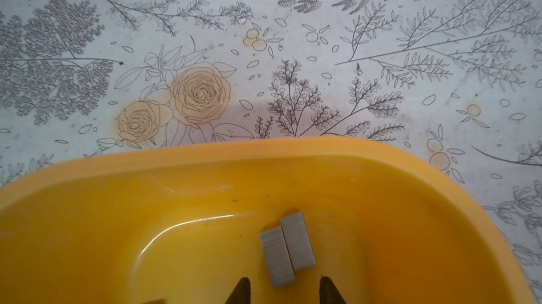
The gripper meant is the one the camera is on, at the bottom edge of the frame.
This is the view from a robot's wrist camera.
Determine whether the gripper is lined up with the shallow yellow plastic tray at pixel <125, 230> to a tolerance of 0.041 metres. no
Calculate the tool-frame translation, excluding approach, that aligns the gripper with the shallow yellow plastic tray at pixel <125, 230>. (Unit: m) You'd move 0.075 metres left and 0.022 metres up.
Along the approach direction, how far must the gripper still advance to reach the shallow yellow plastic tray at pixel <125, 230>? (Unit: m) Still 0.014 metres.
